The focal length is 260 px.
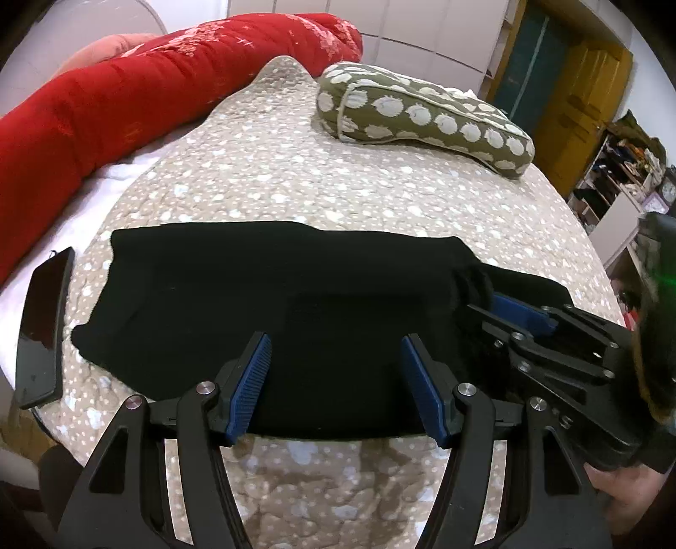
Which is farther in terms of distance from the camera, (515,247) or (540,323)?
(515,247)

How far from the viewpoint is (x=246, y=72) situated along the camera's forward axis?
35.3 centimetres

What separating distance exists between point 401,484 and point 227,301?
0.15 meters

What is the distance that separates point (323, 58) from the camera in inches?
22.77

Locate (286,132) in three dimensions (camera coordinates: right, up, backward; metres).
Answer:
(-0.074, 0.218, -0.350)

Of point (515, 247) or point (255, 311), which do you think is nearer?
point (255, 311)

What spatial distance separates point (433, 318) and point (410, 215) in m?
0.13

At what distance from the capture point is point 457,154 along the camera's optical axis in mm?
386

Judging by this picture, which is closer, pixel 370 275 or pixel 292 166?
pixel 370 275

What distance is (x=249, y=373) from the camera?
3.48 inches

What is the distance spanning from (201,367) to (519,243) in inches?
13.94

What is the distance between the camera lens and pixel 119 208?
0.657 ft

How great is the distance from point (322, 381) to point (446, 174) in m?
0.34

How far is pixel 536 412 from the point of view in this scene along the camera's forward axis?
56mm

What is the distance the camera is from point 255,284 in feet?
0.52

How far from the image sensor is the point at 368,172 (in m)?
0.30

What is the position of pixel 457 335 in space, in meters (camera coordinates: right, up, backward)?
(0.081, -0.040, -0.156)
